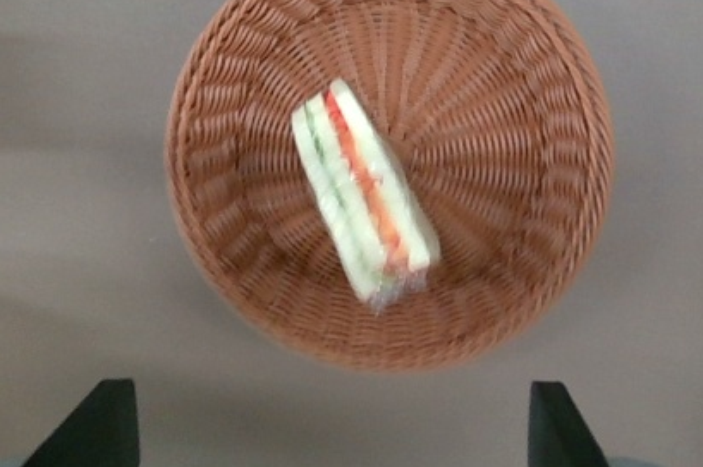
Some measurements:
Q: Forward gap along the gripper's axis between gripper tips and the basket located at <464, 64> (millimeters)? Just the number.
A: 317
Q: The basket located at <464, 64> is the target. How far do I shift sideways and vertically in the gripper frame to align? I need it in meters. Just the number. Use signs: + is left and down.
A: (-0.067, -0.080)
